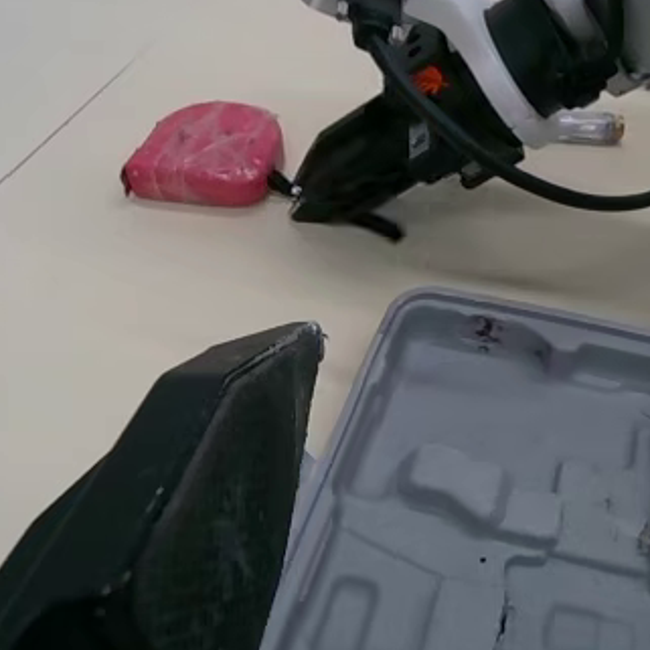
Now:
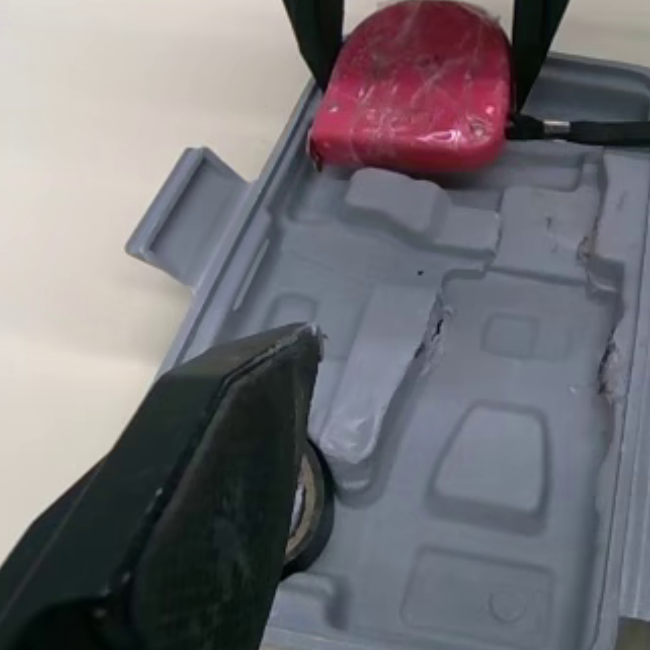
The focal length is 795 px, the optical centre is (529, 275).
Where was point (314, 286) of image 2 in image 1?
[377, 574]
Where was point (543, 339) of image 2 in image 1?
[610, 643]
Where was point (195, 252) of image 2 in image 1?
hidden
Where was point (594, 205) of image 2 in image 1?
out of view
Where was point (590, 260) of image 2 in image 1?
out of view
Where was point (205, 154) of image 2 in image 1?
hidden
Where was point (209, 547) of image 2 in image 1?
on the gripper
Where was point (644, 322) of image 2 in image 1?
out of view
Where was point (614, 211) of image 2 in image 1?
out of view
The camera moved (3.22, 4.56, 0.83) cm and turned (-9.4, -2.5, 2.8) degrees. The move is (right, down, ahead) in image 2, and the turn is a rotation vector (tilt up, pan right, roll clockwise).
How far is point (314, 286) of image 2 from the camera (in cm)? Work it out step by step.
Match in image 1: (377, 574)
Lens distortion: small
Corrected for the turn = (377, 574) rotated by (9.4, 2.5, -2.8) degrees = (430, 437)
Disparity in y = 437 - 286 = 151 px
Pixels from centre = 437 - 275 = 162 px
Depth = (focal length * move down - pixels from centre * move ahead) / disparity = (795 * 4.56 - 162 * 0.83) / 151 = (3625.2 - 134.46) / 151 = 3490.74 / 151 = 23.1 cm
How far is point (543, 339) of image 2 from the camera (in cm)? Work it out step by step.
Match in image 1: (610, 643)
Lens distortion: small
Corrected for the turn = (610, 643) rotated by (9.4, 2.5, -2.8) degrees = (653, 491)
Disparity in y = 491 - 339 = 152 px
Pixels from centre = 491 - 275 = 216 px
Depth = (focal length * move down - pixels from centre * move ahead) / disparity = (795 * 4.56 - 216 * 0.83) / 152 = (3625.2 - 179.28) / 152 = 3445.92 / 152 = 22.7 cm
